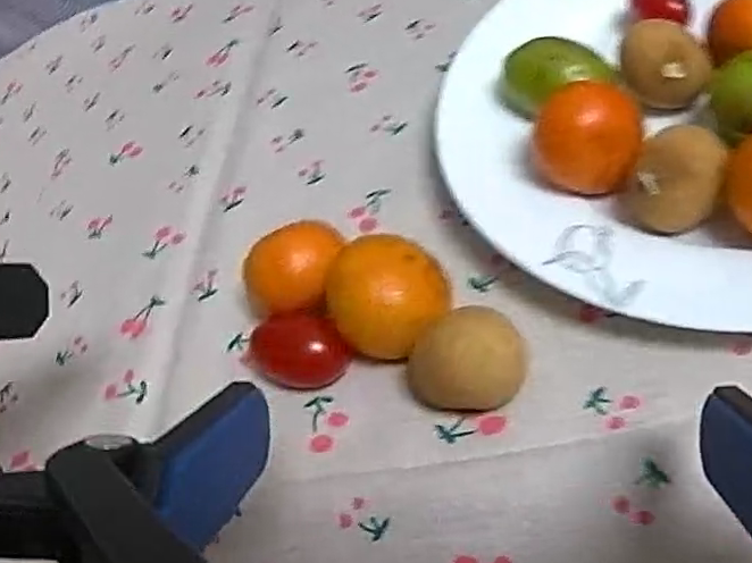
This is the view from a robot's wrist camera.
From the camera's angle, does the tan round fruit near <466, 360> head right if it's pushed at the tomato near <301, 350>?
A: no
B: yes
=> A
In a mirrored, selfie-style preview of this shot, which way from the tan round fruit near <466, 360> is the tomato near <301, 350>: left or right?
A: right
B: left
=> A
